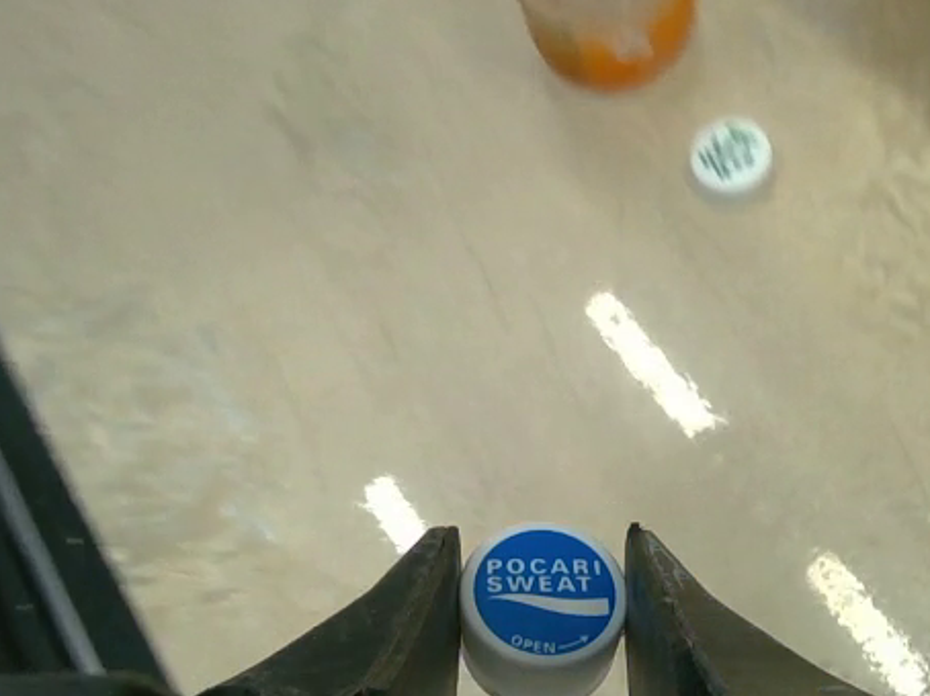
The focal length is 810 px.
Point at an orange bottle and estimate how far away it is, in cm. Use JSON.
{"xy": [609, 9], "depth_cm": 26.8}
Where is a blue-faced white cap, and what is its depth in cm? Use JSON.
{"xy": [541, 582], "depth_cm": 13.4}
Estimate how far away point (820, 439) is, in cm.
27.0
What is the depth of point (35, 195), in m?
0.370
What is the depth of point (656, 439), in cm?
28.2
